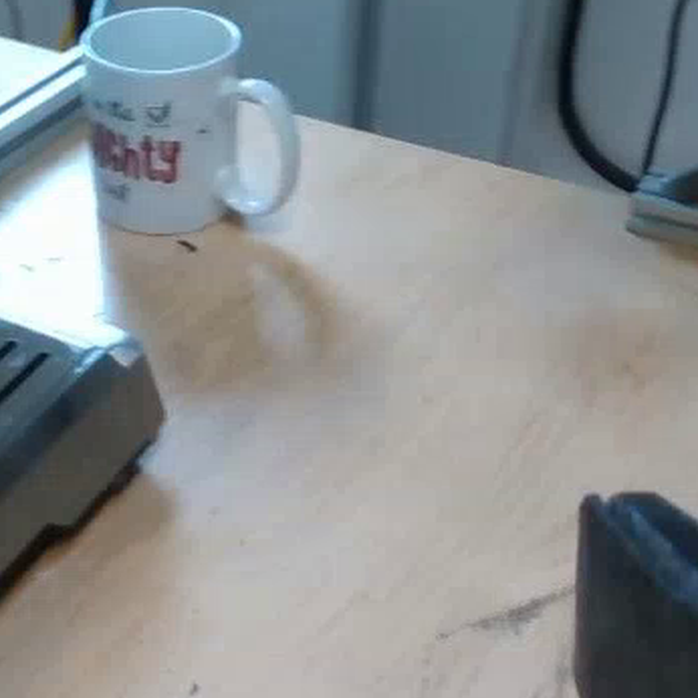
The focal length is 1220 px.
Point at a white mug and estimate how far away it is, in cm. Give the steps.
Pixel: (166, 89)
Endpoints: (178, 9), (205, 225)
Size in pixels = sqrt((205 - 178)^2 + (225 - 9)^2) = 218 px
Actual size ≈ 11.8 cm
Distance = focal length * actual size / size in pixels = 1220 * 11.8 / 218 = 66.0 cm
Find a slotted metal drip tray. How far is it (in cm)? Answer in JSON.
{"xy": [45, 408], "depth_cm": 44.8}
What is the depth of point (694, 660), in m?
0.093
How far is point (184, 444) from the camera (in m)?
0.517
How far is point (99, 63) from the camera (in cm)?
60.5
